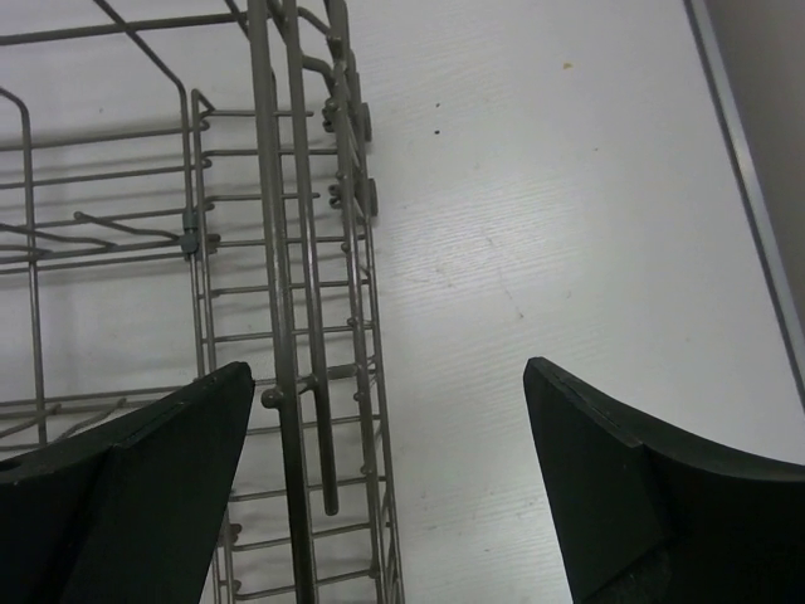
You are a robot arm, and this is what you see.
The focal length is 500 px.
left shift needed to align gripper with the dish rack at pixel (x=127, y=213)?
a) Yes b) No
a)
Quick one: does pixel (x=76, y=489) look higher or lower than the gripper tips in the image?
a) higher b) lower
b)
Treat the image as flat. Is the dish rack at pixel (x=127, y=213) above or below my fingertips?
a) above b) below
a)
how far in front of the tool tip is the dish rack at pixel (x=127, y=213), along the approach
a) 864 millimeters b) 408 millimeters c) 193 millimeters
c)
